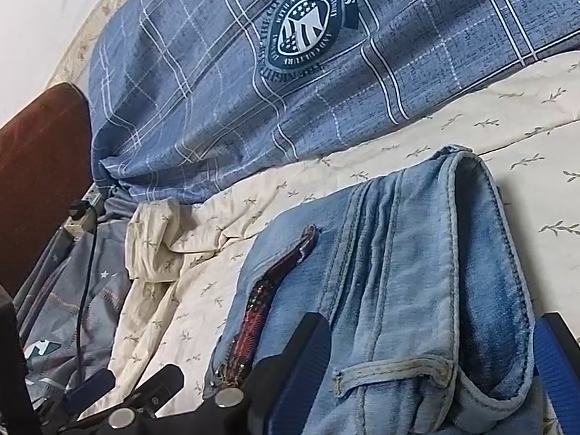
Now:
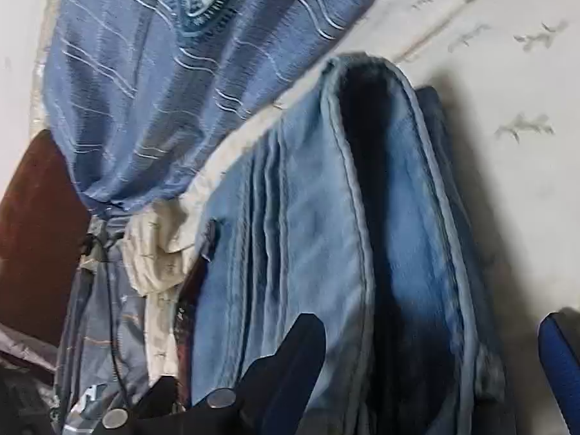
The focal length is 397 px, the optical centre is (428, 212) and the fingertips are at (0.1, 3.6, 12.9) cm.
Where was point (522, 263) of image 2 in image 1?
[551, 304]
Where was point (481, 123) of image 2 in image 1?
[530, 220]
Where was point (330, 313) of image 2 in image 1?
[424, 310]
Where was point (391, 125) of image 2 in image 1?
[477, 203]
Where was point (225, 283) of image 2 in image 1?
[321, 274]
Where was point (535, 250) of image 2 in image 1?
[563, 298]
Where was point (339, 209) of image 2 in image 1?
[439, 246]
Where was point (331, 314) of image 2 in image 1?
[425, 310]
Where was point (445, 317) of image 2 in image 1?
[513, 320]
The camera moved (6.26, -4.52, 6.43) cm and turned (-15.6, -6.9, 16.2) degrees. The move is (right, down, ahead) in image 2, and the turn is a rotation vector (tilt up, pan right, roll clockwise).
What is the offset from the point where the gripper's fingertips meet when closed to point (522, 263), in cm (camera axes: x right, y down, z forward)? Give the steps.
Match in image 1: (551, 304)
Lens distortion: small
Without the rotation = (551, 304) rotated by (15.6, 6.9, -16.2) degrees = (610, 151)
Disparity in y = 151 − 263 = -112 px
Pixels from centre = 151 − 212 = -61 px
Depth = (focal length × move down − pixels from centre × move ahead) / disparity = (397 × (-4.52) − (-61) × 6.43) / (-112) = (-1794.44 − (-392.23)) / (-112) = -1402.21 / (-112) = 12.5 cm
Right of the camera = (x − centre x) × depth / focal length = (522 − 428) × 12.5 / 397 = 3.0 cm
Down from the camera = (y − centre y) × depth / focal length = (263 − 212) × 12.5 / 397 = 1.6 cm
Offset = (right, down, depth) − fingertips = (3.0, 1.6, 12.5) − (0.1, 3.6, 12.9) = (2.9, -2.0, -0.4) cm
Would closing now pinch that exact spot? no
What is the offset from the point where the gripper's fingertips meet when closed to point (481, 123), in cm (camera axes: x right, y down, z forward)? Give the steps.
Match in image 1: (530, 220)
Lens distortion: small
Without the rotation = (530, 220) rotated by (15.6, 6.9, -16.2) degrees = (570, 70)
Disparity in x = 570 − 481 = 89 px
Pixels from centre = 570 − 428 = 142 px
Depth = (focal length × move right − pixels from centre × move ahead) / disparity = (397 × 6.26 − 142 × 6.43) / 89 = (2485.22 − 913.06) / 89 = 1572.16 / 89 = 17.7 cm
Right of the camera = (x − centre x) × depth / focal length = (481 − 428) × 17.7 / 397 = 2.4 cm
Down from the camera = (y − centre y) × depth / focal length = (123 − 212) × 17.7 / 397 = -4.0 cm
Offset = (right, down, depth) − fingertips = (2.4, -4.0, 17.7) − (0.1, 3.6, 12.9) = (2.3, -7.6, 4.8) cm
Would closing now pinch that exact spot? no
